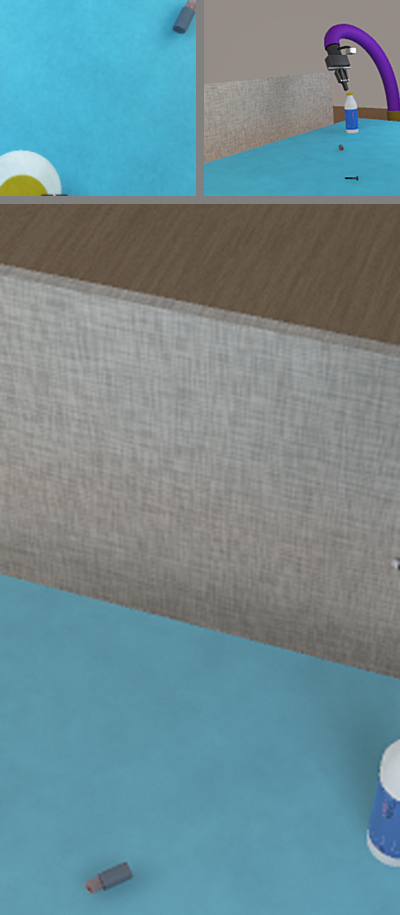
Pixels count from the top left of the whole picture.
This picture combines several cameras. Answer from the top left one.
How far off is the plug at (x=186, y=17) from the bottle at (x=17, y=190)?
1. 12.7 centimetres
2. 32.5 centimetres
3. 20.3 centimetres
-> 2
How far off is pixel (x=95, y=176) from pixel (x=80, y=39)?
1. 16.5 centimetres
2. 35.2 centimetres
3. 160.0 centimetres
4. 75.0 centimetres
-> 1
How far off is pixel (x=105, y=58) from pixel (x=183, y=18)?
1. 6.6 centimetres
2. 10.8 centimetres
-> 2
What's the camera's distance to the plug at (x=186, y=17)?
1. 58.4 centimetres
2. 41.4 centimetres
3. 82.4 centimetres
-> 2
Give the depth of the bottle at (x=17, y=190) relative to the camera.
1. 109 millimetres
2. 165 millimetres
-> 2
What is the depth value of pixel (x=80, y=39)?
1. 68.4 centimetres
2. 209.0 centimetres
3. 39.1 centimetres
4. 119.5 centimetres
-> 3
